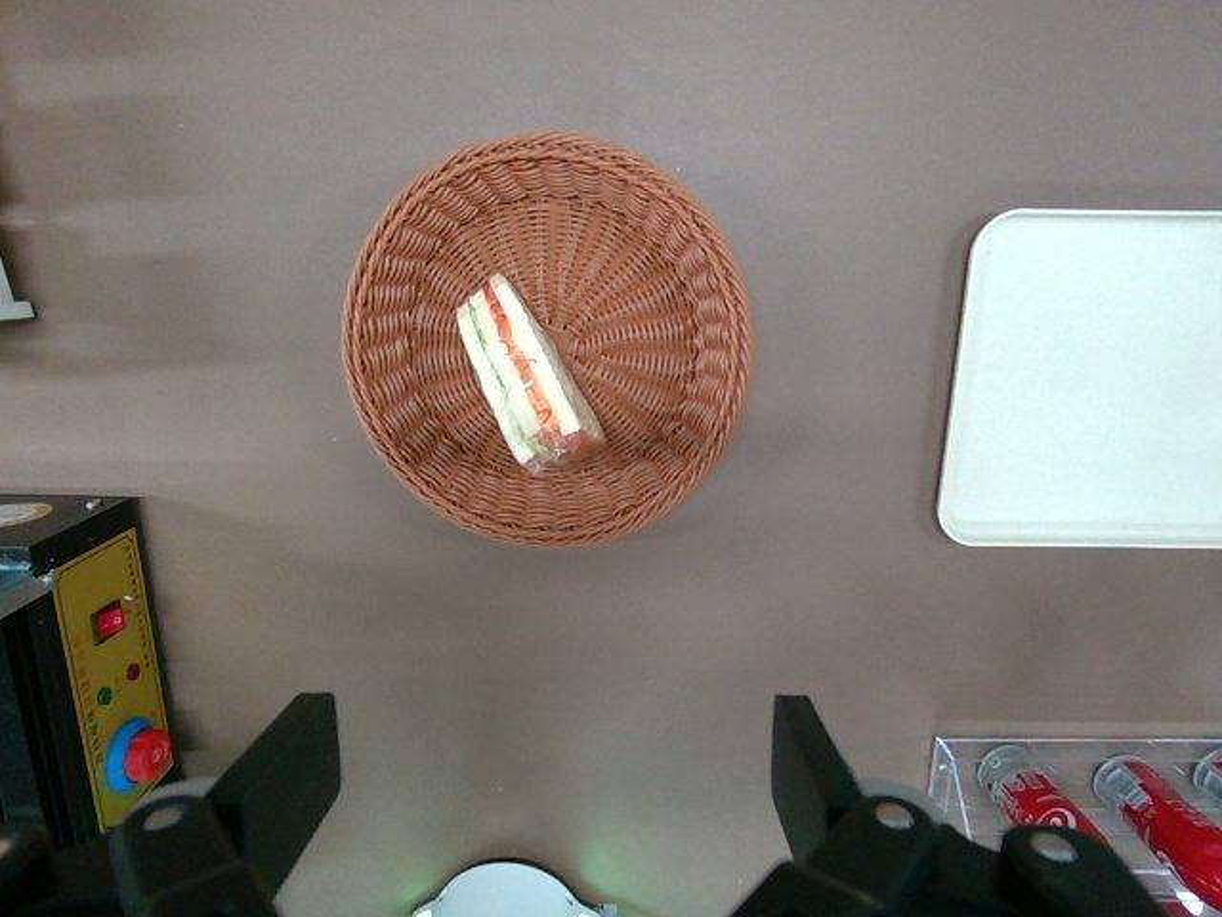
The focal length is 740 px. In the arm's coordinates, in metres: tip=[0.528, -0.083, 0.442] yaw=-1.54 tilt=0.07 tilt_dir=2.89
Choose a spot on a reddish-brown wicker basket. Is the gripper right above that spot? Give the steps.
Reddish-brown wicker basket: pixel (621, 266)
Spot straight below the gripper: (608, 407)
Error right in the image ~ 0.011 m
Error up in the image ~ 0.107 m
Image right, in the arm's axes = (cos(yaw), sin(yaw)) = (cos(-1.54), sin(-1.54)) = (0.031, -1.000)
Image up, in the arm's axes = (-sin(yaw), cos(yaw)) = (1.000, 0.031)
Move = error right * image right + error up * image up = 0.011 * (0.031, -1.000) + 0.107 * (1.000, 0.031) = (0.107, -0.008) m
Goal = tip + move = (0.528, -0.083) + (0.107, -0.008) = (0.635, -0.091) m
Length of the move = sqrt(0.107**2 + (-0.008)**2) = 0.107 m
Lined up (within 0.02 m)? 0.107 >= 0.02, so no
